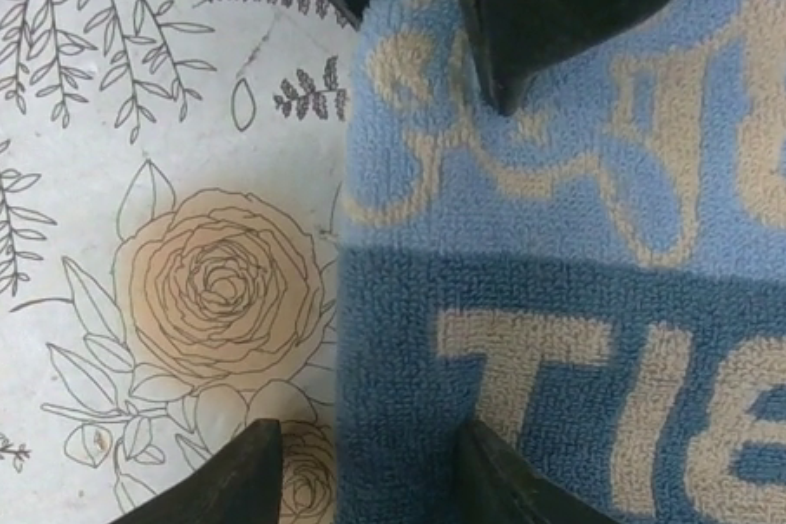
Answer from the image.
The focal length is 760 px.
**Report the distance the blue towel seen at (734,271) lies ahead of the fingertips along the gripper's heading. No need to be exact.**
Approximately 2 centimeters.

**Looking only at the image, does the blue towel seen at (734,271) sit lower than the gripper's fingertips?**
No.

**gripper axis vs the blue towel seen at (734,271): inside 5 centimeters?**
No.

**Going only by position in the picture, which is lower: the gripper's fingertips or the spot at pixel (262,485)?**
The spot at pixel (262,485).

